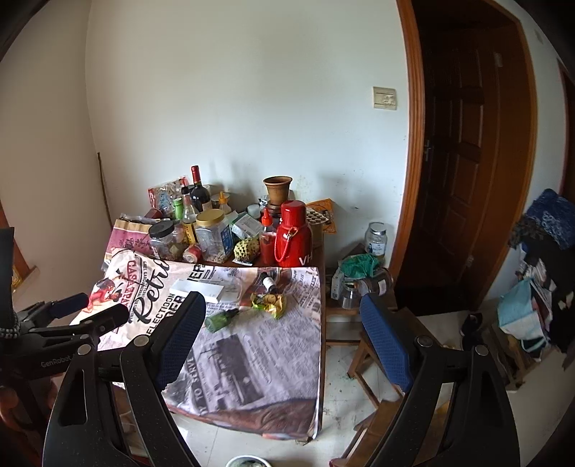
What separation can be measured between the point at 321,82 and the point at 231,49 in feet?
1.179

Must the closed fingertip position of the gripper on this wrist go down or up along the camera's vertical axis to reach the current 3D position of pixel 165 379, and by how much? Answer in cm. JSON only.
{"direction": "down", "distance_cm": 1.7}

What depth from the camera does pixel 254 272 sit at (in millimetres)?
644

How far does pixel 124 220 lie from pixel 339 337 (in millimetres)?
1230

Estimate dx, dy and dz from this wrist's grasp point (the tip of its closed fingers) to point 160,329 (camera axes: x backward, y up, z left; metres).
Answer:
(0.051, -0.002, 0.052)

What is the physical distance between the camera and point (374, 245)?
847mm

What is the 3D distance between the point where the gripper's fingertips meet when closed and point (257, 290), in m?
0.468

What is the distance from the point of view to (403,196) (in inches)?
31.68

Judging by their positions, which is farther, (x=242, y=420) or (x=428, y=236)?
(x=428, y=236)

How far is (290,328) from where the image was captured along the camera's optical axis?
46.9cm

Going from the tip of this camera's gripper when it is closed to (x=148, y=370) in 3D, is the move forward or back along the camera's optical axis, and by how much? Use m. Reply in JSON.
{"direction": "back", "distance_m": 0.070}

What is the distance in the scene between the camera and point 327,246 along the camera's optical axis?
0.983 meters

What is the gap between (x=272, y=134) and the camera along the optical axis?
2.494 feet

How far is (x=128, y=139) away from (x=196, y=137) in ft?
1.310

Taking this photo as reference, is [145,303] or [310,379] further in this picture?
[145,303]

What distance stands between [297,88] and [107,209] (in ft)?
3.921

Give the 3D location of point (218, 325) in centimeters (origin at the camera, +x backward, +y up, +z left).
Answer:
(-44.8, -19.3, 13.7)

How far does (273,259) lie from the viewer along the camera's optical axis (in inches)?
26.43

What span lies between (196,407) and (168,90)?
3.455 feet

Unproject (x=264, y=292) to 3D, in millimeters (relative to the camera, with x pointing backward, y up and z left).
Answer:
(-574, -146, 44)

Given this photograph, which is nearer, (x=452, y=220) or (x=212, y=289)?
(x=212, y=289)

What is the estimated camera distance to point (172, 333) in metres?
0.078

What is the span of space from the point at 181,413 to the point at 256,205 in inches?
29.14

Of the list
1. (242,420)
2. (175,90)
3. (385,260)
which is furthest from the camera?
(385,260)

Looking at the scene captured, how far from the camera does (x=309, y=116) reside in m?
0.704

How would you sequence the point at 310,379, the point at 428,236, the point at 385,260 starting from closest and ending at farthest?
the point at 310,379
the point at 385,260
the point at 428,236

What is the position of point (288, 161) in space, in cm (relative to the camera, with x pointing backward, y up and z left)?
(-80.9, 28.9, -2.9)
